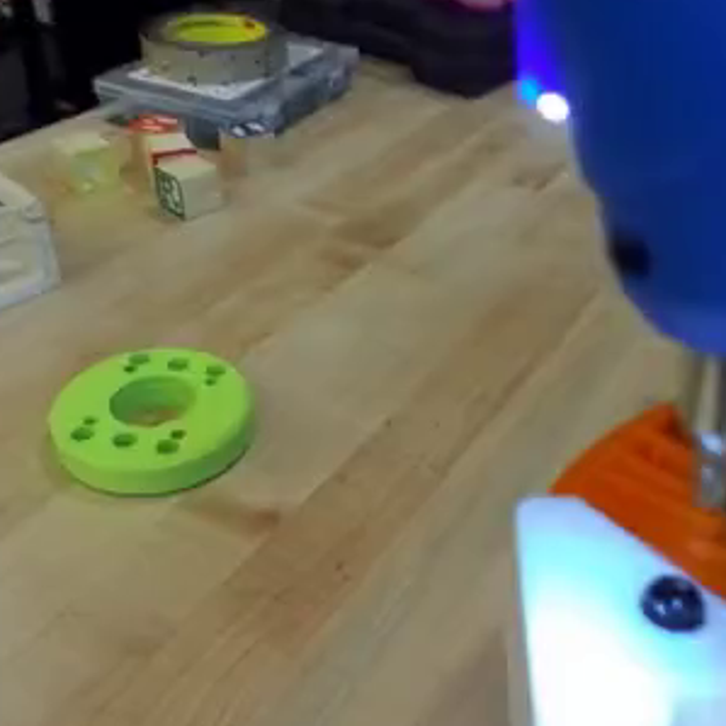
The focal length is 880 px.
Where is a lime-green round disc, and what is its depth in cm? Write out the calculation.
Position in the image: (151, 428)
Endpoints: (49, 421), (251, 421)
Size in pixels = 251 − 49 = 202 px
True size ≈ 8.6 cm
Distance = focal length × true size / size in pixels = 880 × 8.6 / 202 = 37.5 cm
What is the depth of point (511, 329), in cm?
51.2
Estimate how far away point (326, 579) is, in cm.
35.7
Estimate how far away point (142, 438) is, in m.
0.39
